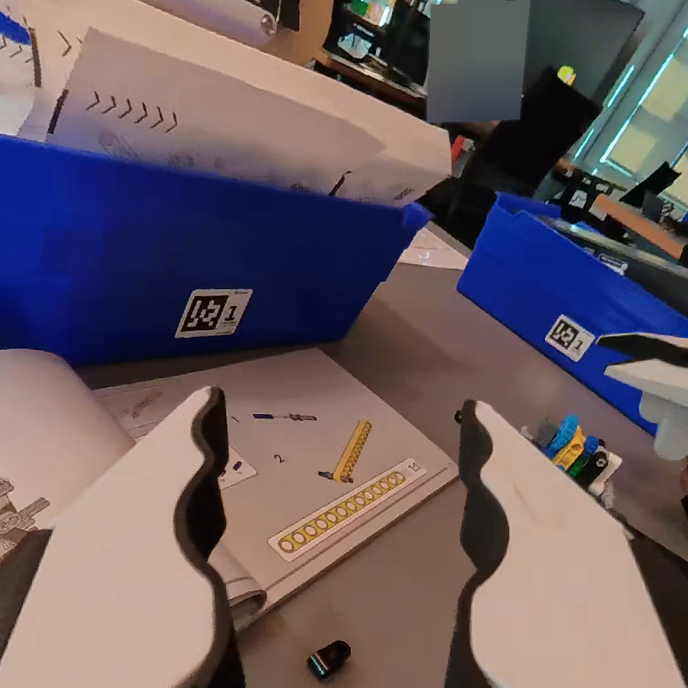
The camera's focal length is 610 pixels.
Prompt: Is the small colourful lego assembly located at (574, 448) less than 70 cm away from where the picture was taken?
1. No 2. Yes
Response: 2

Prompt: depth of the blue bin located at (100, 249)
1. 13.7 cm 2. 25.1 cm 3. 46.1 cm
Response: 2

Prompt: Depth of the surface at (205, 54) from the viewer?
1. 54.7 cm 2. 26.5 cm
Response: 2

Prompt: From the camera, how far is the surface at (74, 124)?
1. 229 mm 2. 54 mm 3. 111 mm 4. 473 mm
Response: 1

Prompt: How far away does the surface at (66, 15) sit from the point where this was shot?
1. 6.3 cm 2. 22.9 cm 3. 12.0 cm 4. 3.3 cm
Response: 2

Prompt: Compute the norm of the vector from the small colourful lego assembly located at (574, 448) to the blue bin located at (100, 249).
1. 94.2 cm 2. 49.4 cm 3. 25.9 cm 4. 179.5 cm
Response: 3

